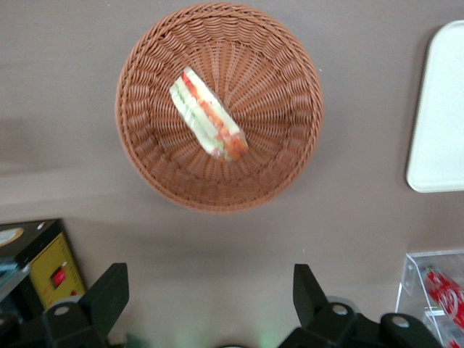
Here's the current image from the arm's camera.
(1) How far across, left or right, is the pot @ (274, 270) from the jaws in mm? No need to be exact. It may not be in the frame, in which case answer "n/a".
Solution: n/a
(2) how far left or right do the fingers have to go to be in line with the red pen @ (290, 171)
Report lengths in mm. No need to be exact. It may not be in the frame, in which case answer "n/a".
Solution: n/a
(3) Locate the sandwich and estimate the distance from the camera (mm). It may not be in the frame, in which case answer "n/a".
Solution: (208, 116), 357 millimetres
